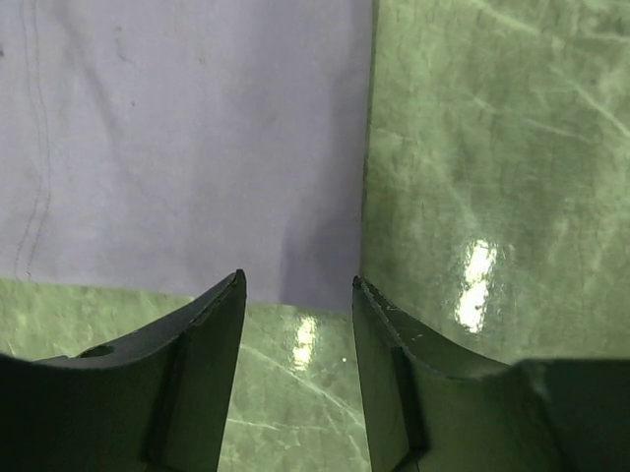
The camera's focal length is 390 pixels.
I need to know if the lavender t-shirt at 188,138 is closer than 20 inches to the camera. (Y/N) Y
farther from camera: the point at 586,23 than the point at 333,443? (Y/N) N
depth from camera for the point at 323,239 7.6 inches
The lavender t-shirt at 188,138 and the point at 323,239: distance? 3.5 inches
